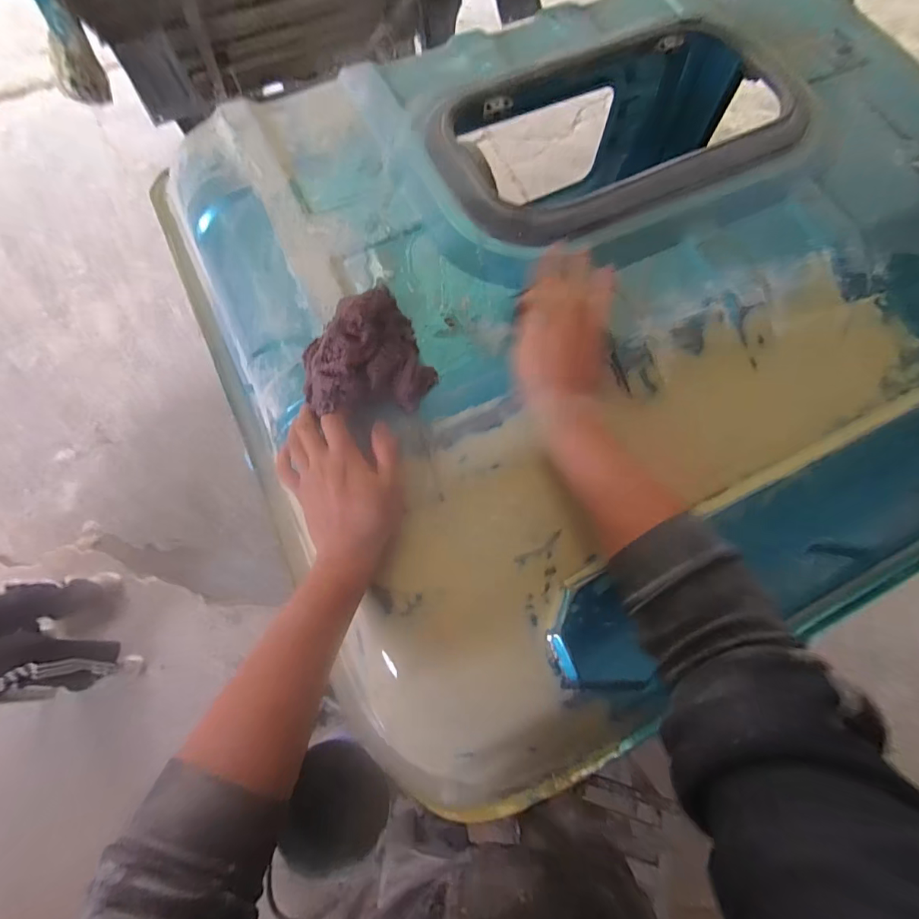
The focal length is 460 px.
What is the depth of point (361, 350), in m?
0.43
